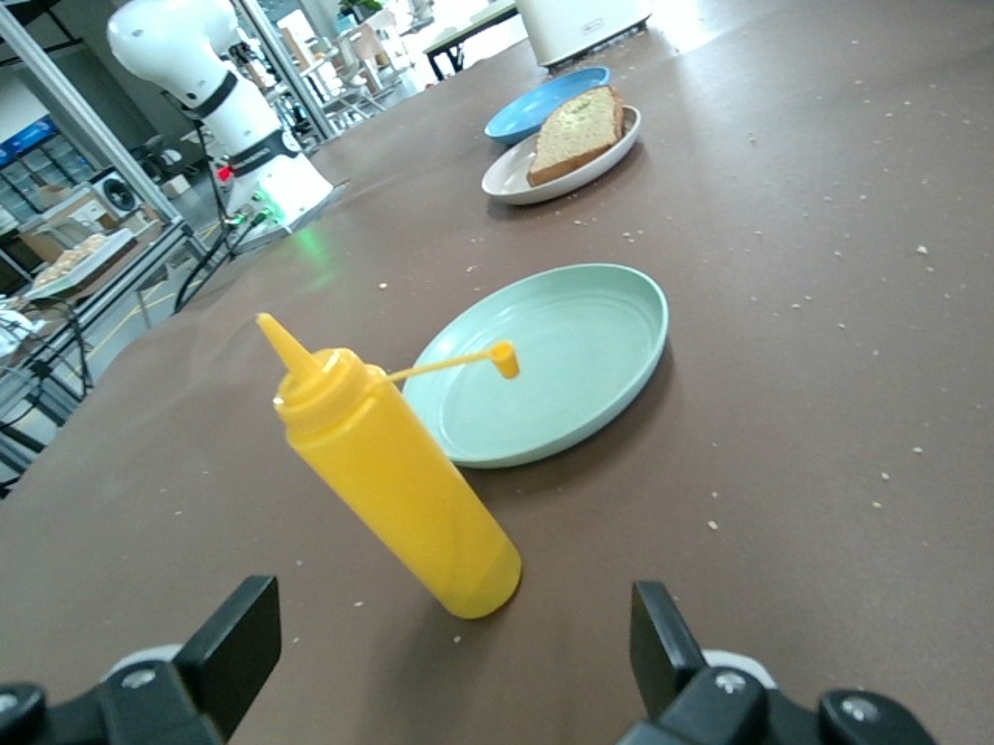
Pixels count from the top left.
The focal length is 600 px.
**Would moving the gripper 52 millimetres in its pointing direction leave it still before the bottle at column 353, row 427? Answer yes or no.**
Yes.

**Is the pointing axis of your fingers within 30 millimetres of the bottle at column 353, row 427? Answer yes or no.**
No.

**To reach the plate at column 584, row 325, how far do I go left or right, up or down, forward or back?**
You'd move 75 millimetres right, 64 millimetres up and 287 millimetres forward.

